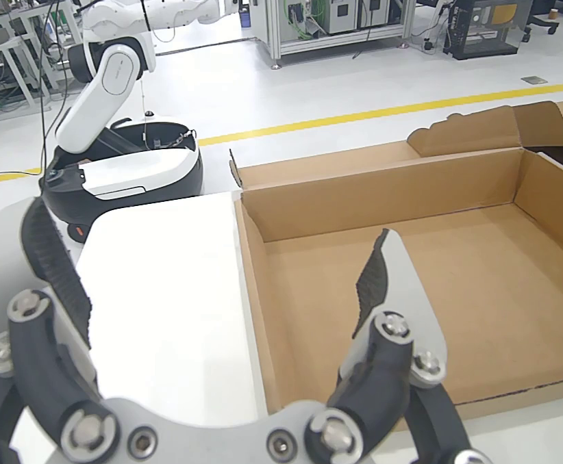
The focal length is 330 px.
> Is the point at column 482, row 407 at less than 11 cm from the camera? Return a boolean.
false
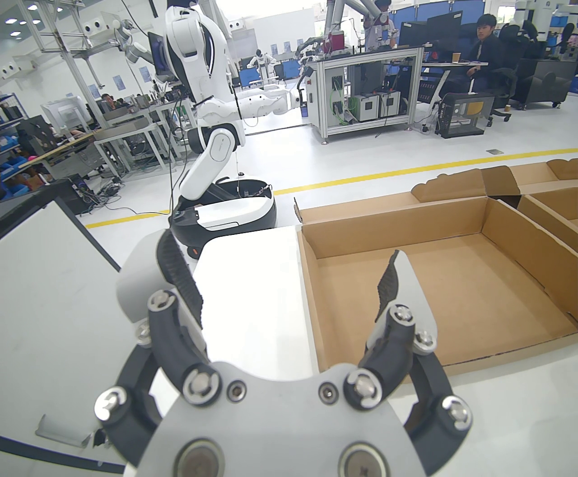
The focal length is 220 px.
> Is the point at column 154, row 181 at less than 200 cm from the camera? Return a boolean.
false
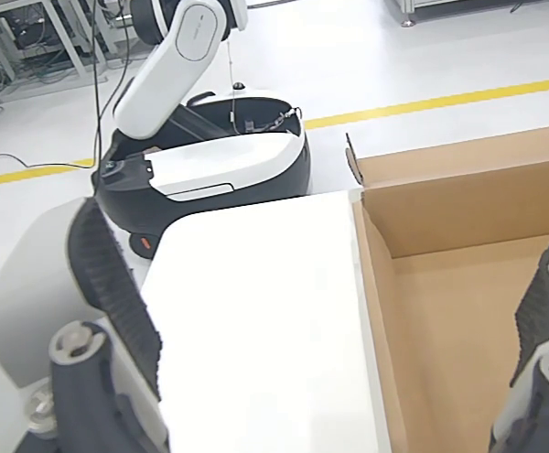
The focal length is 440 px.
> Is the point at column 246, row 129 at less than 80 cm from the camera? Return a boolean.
false
